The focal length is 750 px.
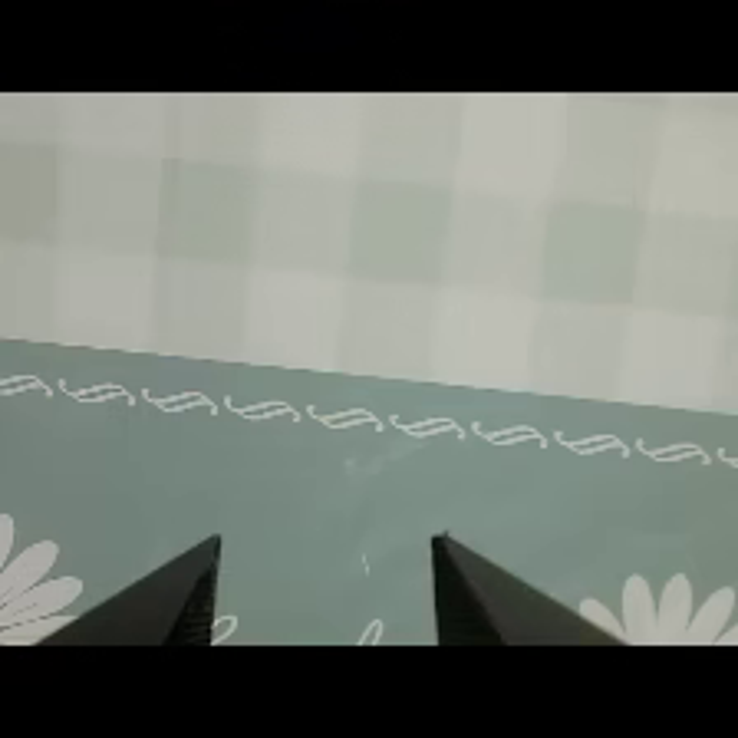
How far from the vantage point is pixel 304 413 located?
1.061 feet

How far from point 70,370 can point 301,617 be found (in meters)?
0.147

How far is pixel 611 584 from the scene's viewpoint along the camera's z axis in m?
0.332

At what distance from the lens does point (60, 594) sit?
33.4 cm

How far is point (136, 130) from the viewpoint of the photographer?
1.007 feet

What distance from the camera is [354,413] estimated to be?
32.3cm

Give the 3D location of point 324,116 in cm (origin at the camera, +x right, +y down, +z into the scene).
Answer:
(0.2, -11.9, 30.6)

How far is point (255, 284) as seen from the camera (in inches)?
12.44

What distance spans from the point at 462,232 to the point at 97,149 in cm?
15.3

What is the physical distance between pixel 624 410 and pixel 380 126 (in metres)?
0.157

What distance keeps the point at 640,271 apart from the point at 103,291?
0.224m

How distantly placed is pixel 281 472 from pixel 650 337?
0.166 meters

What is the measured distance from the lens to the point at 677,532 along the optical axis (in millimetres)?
329

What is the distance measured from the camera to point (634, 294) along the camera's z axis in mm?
316

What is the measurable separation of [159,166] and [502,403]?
17.3 centimetres

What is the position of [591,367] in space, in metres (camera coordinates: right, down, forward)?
(0.115, -0.019, 0.320)

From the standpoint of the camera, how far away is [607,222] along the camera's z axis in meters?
0.312

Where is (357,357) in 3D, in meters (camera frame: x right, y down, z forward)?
(0.016, -0.023, 0.320)
